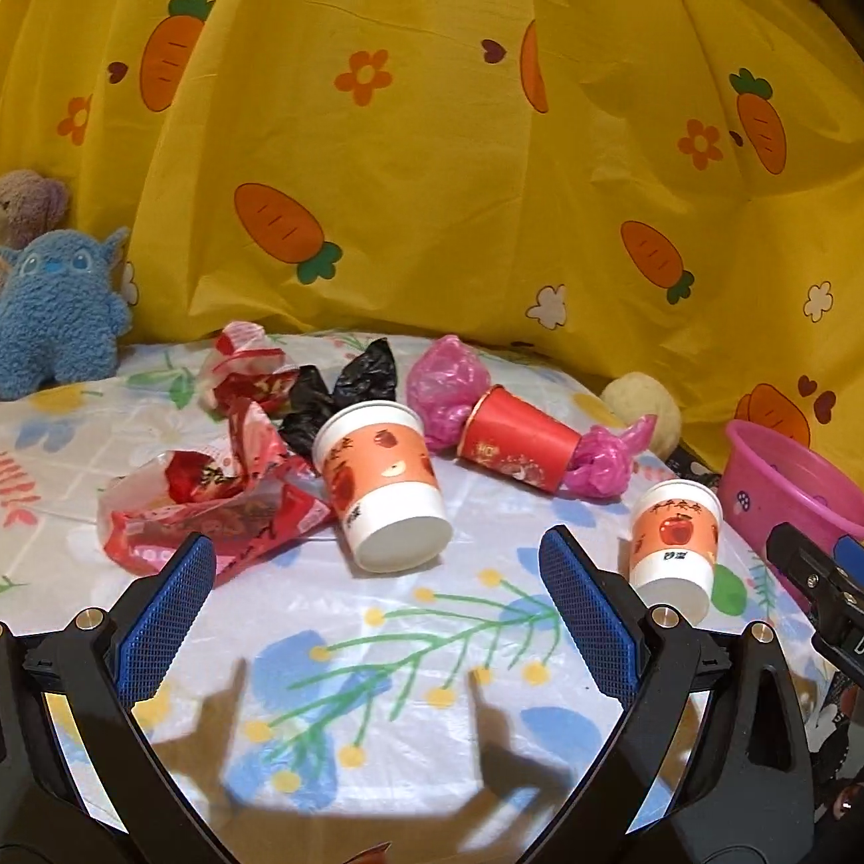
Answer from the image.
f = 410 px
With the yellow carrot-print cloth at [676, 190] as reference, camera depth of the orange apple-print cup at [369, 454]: closer.
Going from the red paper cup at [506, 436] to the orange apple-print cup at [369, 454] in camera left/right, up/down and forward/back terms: 101 mm left, 7 mm down and 77 mm back.
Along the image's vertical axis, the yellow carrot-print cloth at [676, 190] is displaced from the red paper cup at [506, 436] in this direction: up.
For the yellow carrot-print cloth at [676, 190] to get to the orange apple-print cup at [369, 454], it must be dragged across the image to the left.
